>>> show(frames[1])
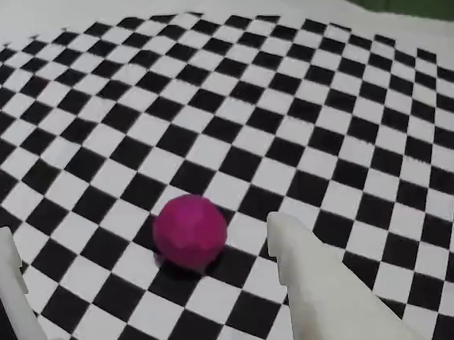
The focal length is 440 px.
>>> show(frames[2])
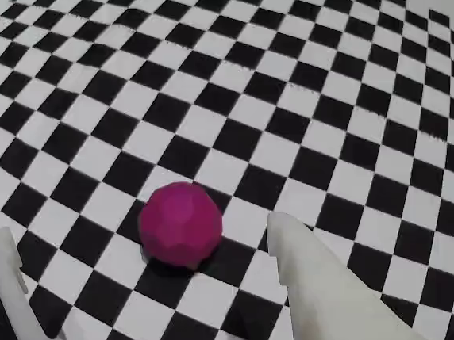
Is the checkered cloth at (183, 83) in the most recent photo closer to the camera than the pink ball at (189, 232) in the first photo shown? no
